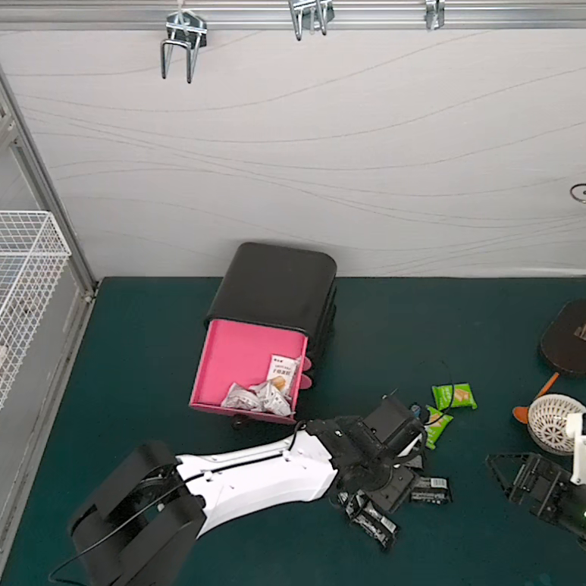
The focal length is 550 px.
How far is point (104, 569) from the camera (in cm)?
46.0
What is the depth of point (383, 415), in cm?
68.3
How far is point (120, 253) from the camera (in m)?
1.22
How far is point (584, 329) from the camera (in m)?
1.11
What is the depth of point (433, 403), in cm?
103.7
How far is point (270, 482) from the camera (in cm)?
53.9
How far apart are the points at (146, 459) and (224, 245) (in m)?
0.77
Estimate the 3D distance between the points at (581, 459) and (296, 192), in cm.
73.1
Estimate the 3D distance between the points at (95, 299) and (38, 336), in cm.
50.9
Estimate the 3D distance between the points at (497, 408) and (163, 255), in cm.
77.5
